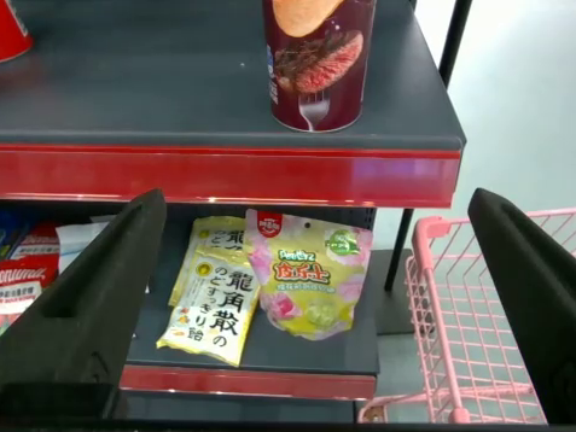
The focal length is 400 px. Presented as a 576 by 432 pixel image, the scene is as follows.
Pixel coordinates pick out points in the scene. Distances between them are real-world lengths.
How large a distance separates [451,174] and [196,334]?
1.520ft

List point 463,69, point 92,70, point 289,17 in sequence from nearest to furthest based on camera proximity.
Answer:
1. point 289,17
2. point 92,70
3. point 463,69

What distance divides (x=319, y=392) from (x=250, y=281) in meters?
0.20

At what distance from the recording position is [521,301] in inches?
3.86

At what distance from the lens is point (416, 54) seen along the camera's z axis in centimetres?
33.8

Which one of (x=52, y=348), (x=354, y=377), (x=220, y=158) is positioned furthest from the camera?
(x=354, y=377)

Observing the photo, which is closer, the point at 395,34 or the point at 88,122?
the point at 88,122

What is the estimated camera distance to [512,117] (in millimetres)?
2063

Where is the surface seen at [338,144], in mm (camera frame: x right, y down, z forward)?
(33, -47, 260)

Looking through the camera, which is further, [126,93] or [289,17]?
[126,93]

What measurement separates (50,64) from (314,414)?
0.84 meters

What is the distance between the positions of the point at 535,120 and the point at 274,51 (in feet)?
7.42

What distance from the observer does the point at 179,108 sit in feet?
0.96

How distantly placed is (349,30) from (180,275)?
54.6 centimetres

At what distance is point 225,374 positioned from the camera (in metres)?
0.59

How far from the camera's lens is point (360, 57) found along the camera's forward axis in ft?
0.78

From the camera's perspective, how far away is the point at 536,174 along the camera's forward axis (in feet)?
5.91

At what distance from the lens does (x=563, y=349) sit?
8.3 centimetres

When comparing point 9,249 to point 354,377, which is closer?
point 354,377

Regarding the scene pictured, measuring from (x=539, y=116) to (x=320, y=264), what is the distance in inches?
82.45

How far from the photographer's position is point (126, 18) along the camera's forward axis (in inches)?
17.35

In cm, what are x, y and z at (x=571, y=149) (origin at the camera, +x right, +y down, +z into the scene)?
(137.2, -32.5, 191.1)

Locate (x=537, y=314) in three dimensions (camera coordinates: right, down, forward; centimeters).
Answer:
(5.8, 2.3, 9.1)
